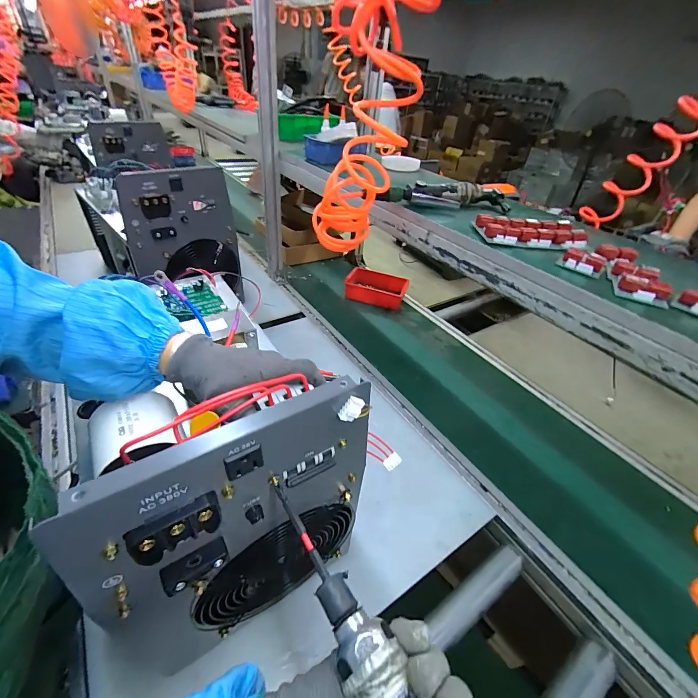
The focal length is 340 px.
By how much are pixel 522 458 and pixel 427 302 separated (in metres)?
0.635

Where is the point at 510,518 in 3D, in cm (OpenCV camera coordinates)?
(28.3, 29.8, 59.9)

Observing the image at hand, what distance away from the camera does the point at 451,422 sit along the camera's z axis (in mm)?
782

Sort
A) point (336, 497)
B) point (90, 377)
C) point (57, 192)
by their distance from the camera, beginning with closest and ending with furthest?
point (90, 377)
point (336, 497)
point (57, 192)

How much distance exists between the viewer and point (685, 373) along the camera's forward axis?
36.3 centimetres

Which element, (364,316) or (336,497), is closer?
(336,497)

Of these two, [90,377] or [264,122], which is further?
[264,122]

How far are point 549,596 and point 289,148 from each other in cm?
117.3

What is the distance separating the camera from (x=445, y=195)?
632mm

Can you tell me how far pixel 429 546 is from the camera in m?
0.552

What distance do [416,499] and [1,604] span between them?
0.549 metres

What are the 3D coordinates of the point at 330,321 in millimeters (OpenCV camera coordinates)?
(-54, -81, 1017)

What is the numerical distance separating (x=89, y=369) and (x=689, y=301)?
0.628 metres

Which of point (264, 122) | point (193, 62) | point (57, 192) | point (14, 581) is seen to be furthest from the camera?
point (57, 192)

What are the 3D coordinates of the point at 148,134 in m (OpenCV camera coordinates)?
(-0.700, -0.747, 1.190)

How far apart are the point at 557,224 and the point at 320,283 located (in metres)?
0.763

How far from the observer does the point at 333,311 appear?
1.049 m

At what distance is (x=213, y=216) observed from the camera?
32.90 inches

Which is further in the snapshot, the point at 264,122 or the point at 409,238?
the point at 264,122

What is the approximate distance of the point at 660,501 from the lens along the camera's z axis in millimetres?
647

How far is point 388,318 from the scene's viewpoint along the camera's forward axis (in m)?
1.045

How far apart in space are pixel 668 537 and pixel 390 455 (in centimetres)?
57.7

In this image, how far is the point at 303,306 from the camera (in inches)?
41.58
